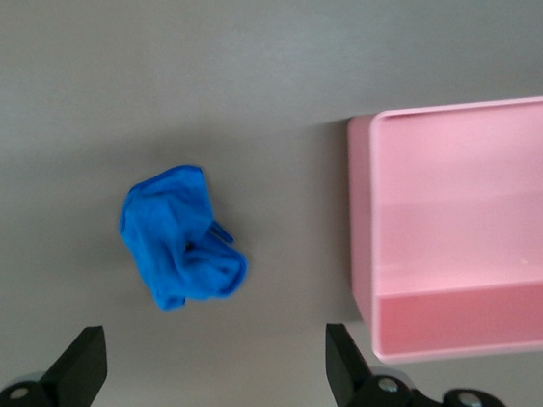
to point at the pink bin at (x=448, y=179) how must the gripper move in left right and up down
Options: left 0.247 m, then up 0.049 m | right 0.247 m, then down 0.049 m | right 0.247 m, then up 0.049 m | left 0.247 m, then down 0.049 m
right 0.247 m, then up 0.049 m
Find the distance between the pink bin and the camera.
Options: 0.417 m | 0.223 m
0.417 m
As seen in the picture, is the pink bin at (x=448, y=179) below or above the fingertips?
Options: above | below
above
